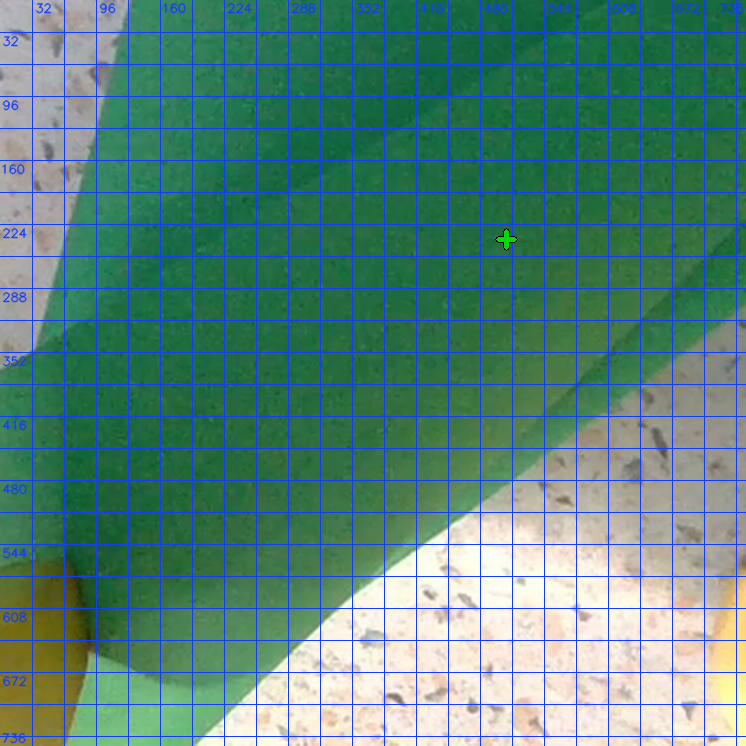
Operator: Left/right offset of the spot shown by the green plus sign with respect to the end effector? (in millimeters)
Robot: right 8 millimetres
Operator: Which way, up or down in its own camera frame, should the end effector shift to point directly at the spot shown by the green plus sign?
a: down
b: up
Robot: b
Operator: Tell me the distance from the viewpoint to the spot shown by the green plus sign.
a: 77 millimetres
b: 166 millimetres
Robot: a
